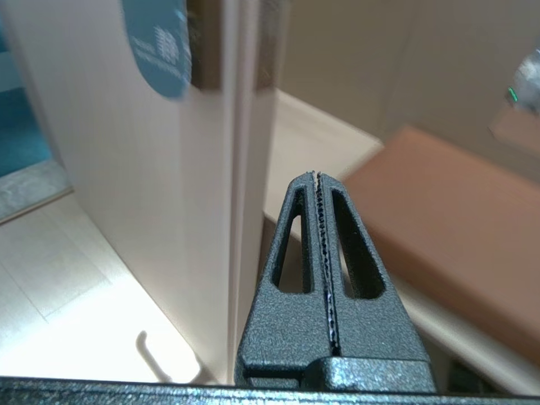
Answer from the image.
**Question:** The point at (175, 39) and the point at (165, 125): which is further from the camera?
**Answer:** The point at (165, 125)

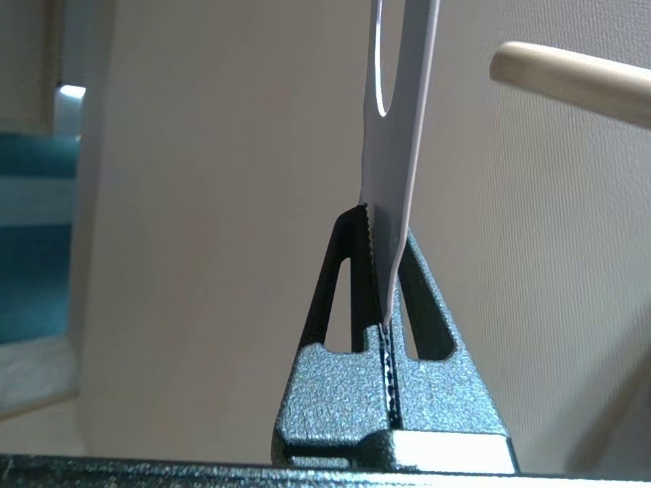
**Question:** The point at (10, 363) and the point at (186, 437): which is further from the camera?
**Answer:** The point at (10, 363)

